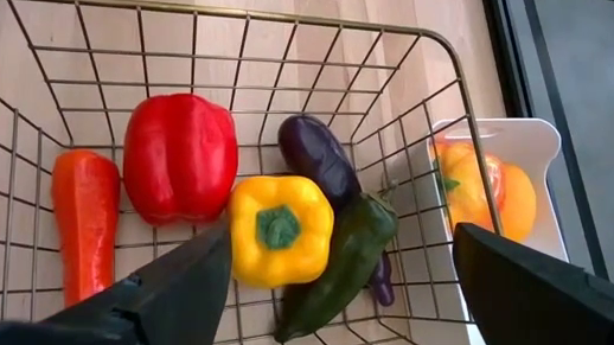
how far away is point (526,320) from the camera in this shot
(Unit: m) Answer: Roughly 0.075 metres.
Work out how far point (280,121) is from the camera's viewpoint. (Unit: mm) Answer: Approximately 343 millimetres.
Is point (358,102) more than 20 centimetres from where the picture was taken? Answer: yes
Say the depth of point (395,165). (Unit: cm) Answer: About 33.2 centimetres from the camera.
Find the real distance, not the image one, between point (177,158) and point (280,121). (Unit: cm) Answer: Straight line: 12.9 centimetres.
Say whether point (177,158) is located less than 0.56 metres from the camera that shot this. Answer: yes
